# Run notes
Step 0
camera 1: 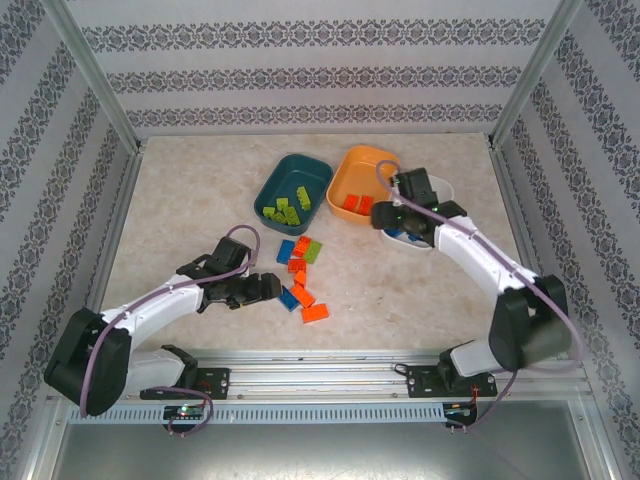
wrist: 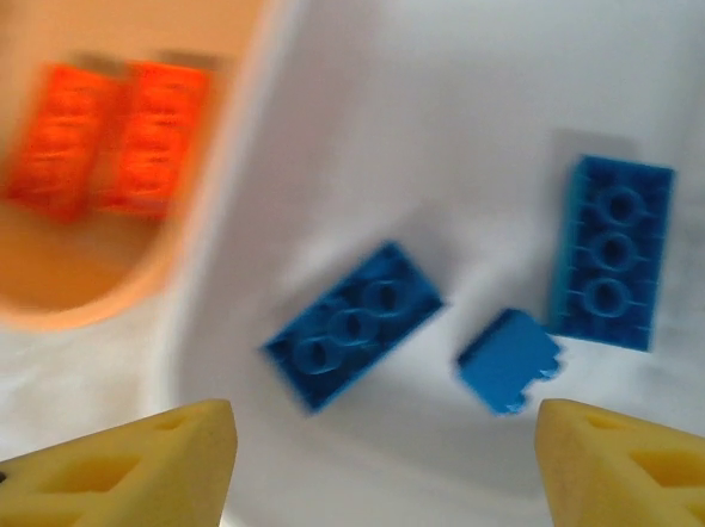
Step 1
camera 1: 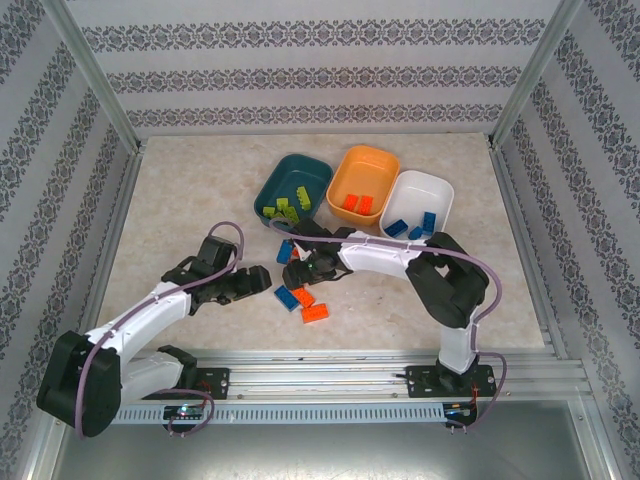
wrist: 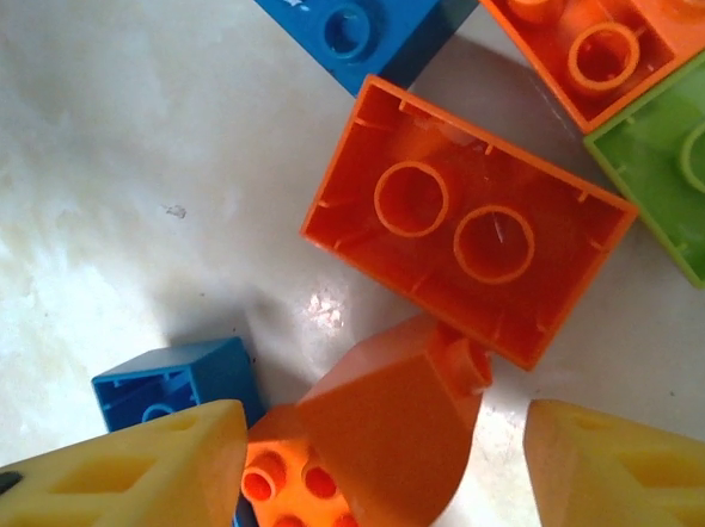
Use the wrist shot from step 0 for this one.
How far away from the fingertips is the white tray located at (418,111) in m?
0.139 meters from the fingertips.
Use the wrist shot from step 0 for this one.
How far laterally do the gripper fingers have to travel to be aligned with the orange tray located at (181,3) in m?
Roughly 0.092 meters left.
